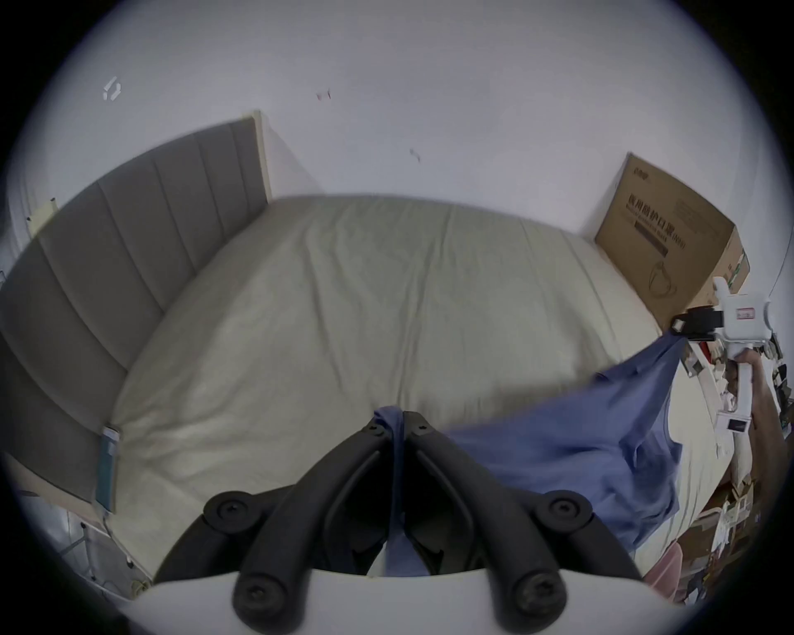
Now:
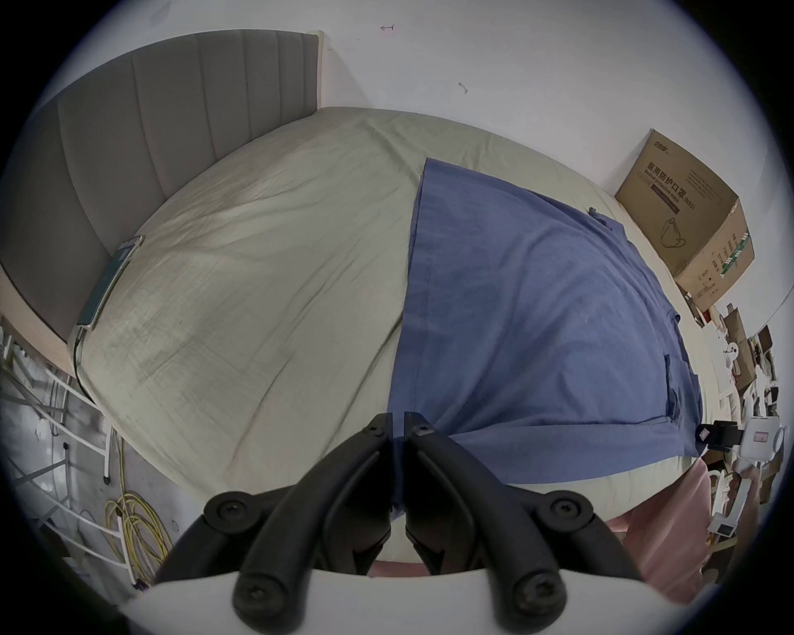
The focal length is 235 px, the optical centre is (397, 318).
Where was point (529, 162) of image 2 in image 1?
[494, 250]
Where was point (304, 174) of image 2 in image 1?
[231, 374]
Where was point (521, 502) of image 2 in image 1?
on the gripper
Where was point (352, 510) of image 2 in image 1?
on the gripper
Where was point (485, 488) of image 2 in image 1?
on the gripper
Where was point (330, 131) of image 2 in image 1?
[265, 265]
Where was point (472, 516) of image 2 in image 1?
on the gripper
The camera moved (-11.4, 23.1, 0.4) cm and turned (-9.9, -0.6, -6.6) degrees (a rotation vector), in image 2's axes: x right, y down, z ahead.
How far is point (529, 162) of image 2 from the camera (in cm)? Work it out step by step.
Same point in image 1: (494, 250)
Lens distortion: too large to triangulate
Estimated depth ≈ 55.5 cm
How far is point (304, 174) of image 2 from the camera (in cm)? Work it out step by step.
Same point in image 1: (231, 374)
Lens distortion: too large to triangulate
Estimated depth ≈ 30.5 cm
